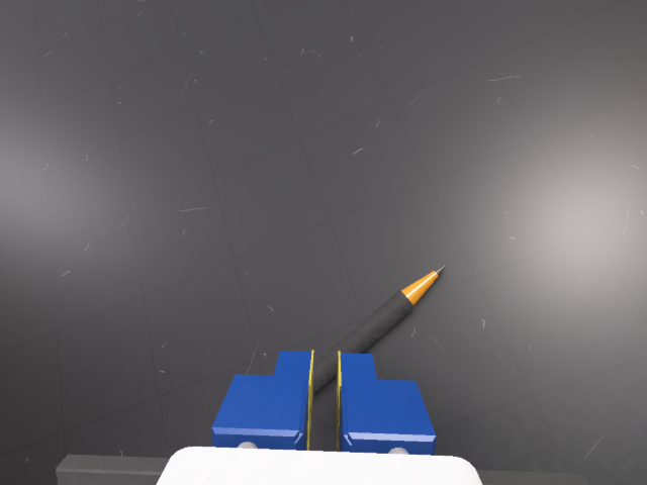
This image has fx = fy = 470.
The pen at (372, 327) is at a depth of 0.196 m.
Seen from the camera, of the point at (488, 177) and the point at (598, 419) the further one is the point at (488, 177).
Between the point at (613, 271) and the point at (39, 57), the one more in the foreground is the point at (613, 271).
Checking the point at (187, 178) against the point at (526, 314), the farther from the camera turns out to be the point at (187, 178).
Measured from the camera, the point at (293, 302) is 0.218 m away.
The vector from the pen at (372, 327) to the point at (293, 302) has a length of 0.041 m.
